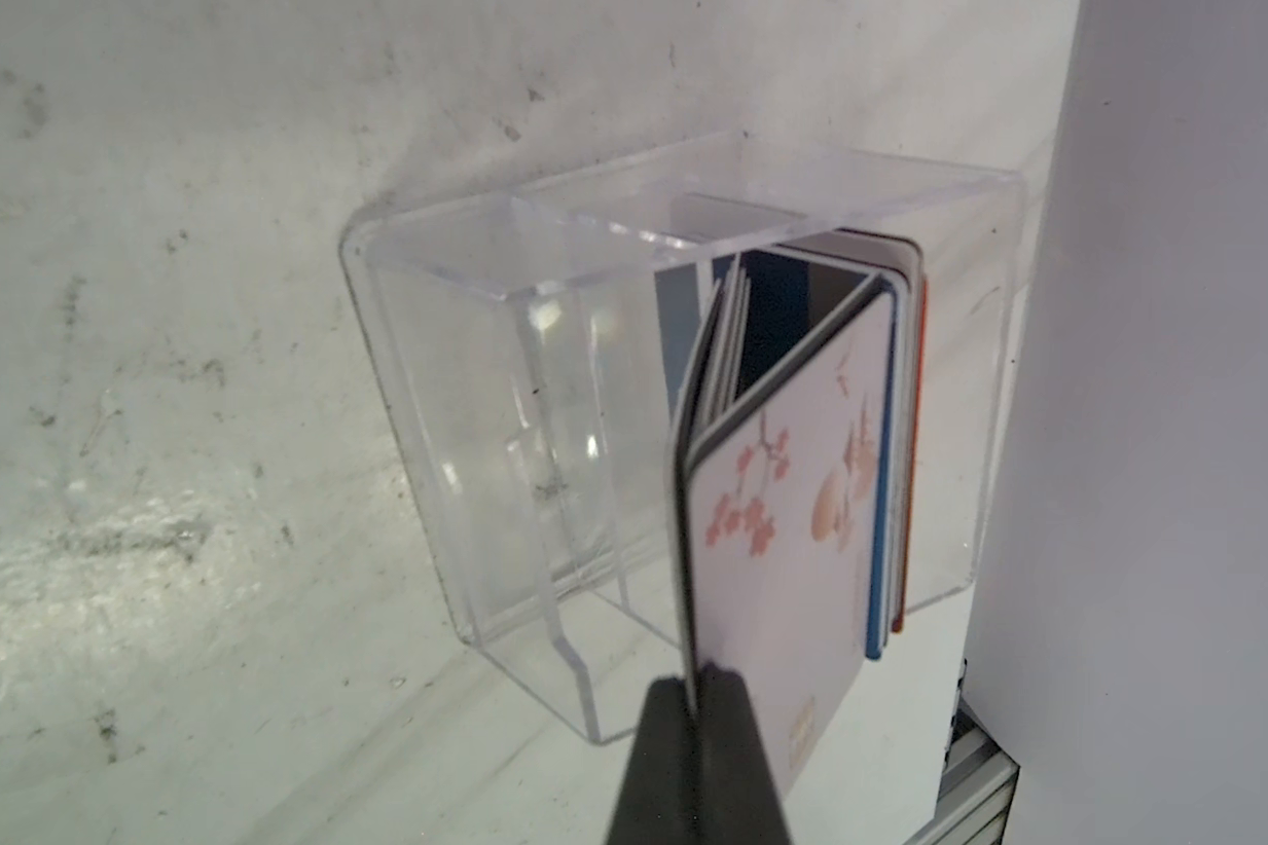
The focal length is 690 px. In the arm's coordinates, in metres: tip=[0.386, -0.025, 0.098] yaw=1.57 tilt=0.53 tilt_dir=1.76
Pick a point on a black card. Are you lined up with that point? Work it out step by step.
Black card: at (682, 533)
Spot straight below the gripper: (510, 426)
Error right in the picture ≈ 0.000 m
Error up in the picture ≈ 0.028 m, ignoring height (the point only appears below the landing spot because of the viewpoint)
Picture right, in the arm's axes = (cos(yaw), sin(yaw)) = (cos(1.57), sin(1.57)) = (0.001, 1.000)
Picture up, in the arm's axes = (-sin(yaw), cos(yaw)) = (-1.000, 0.001)
Move = error right · picture right + error up · picture up = 0.000 · (0.001, 1.000) + 0.028 · (-1.000, 0.001) = (-0.028, 0.000) m
Goal = tip + move = (0.386, -0.025) + (-0.028, 0.000) = (0.358, -0.025) m
Length of the move = √((-0.028)² + 0.000²) = 0.028 m
Lined up (within 0.02 m)? 0.028 ≥ 0.02, so no
